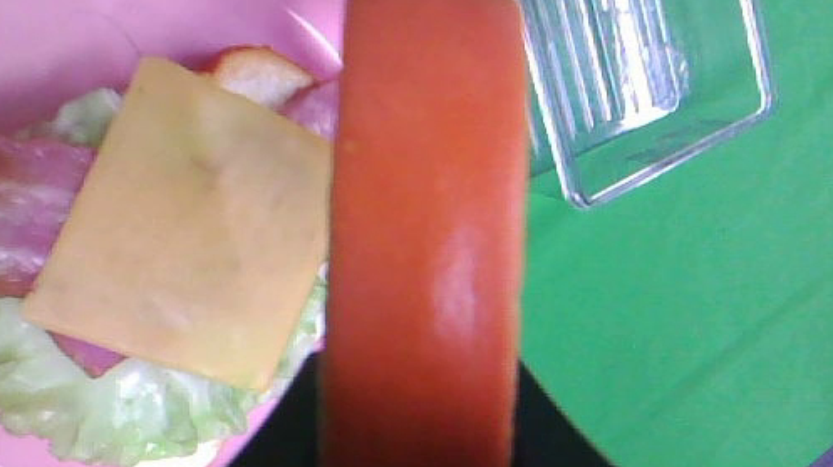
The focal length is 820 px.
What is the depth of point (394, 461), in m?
0.081
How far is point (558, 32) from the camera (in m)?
0.379
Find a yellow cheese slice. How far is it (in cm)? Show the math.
Location: (185, 260)
Endpoints: (140, 355), (261, 107)
Size in the image = √((261 - 140)² + (355 - 107)²) = 276 px
Actual size ≈ 8.5 cm
Depth = focal length × actual size / size in the image = 820 × 8.5 / 276 = 25.3 cm
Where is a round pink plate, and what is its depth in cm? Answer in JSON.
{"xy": [41, 10], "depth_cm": 25.4}
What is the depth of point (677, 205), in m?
0.427
